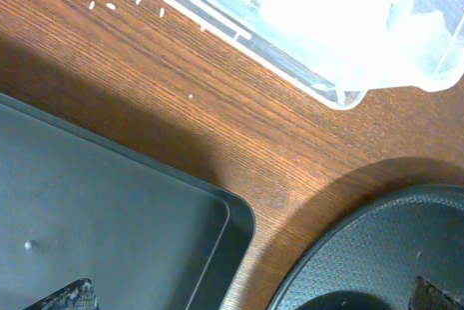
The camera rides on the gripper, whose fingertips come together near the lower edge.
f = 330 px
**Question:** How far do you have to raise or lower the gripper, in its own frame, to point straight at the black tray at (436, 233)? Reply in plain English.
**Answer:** The TCP, moving up or down in the gripper frame to center on the black tray at (436, 233), needs to go 0.124 m down.

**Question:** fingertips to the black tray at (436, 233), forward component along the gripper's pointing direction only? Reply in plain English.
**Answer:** Counting only the direction the gripper points, the black tray at (436, 233) is ahead of the jaw tips by 0.207 m.

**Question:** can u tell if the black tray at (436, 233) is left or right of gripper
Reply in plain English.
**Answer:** With respect to the fingers, the black tray at (436, 233) is located on the right.

